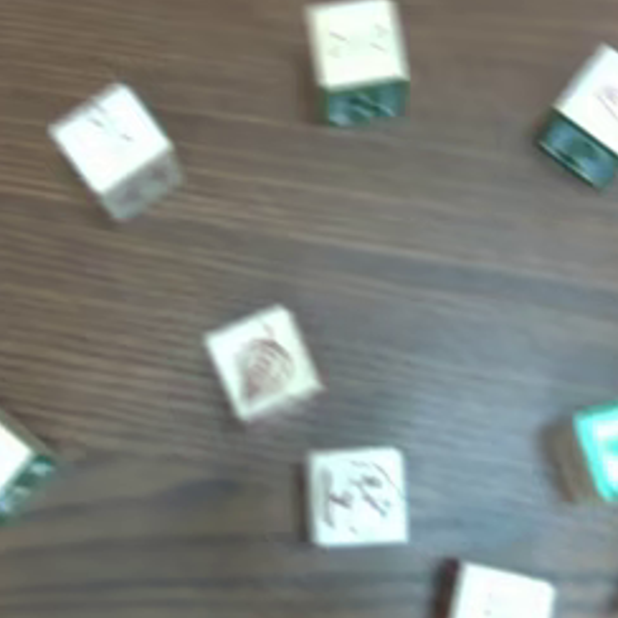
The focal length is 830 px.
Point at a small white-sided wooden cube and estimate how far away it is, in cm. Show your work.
Pixel: (112, 140)
Edges: (86, 103), (153, 201)
Size in pixels = sqrt((153 - 86)^2 + (201 - 103)^2) = 119 px
Real size ≈ 4.0 cm
Depth = focal length * real size / size in pixels = 830 * 4.0 / 119 = 27.9 cm
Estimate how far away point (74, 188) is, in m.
0.311
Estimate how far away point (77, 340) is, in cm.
30.5
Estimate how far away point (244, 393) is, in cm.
27.2
